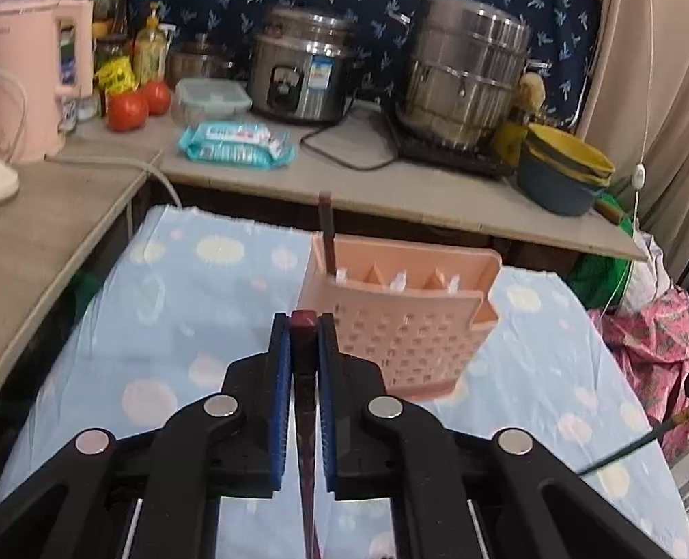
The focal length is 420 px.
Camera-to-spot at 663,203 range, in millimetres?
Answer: 1157
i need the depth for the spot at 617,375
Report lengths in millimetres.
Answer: 509
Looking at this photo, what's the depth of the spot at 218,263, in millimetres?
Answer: 499
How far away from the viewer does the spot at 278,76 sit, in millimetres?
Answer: 816
